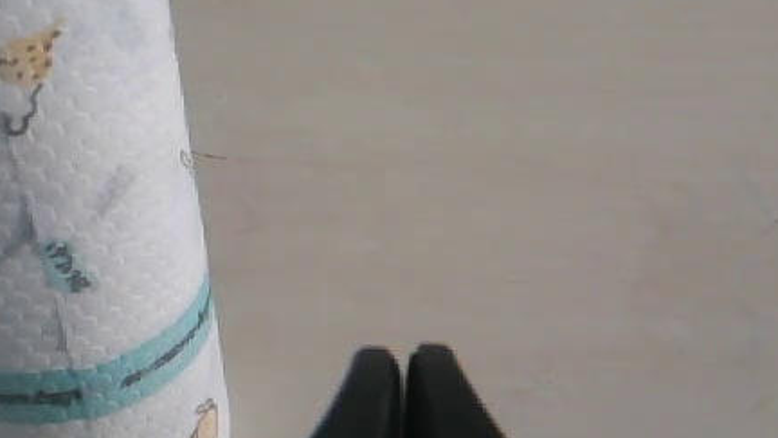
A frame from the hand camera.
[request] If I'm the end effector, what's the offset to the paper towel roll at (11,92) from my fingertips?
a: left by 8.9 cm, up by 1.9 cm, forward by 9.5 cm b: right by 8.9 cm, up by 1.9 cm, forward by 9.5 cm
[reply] a
